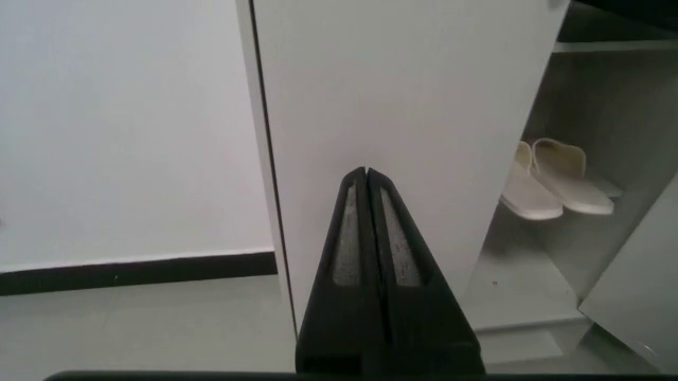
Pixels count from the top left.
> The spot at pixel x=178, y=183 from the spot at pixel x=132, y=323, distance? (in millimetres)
307 mm
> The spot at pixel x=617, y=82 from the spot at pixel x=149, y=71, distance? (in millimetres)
664 mm
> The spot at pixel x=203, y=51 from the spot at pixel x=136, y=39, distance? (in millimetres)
90 mm
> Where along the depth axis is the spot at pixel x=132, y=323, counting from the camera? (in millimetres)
687 mm
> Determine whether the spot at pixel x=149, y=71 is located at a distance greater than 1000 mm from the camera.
No
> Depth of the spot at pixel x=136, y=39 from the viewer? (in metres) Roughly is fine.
0.48 m
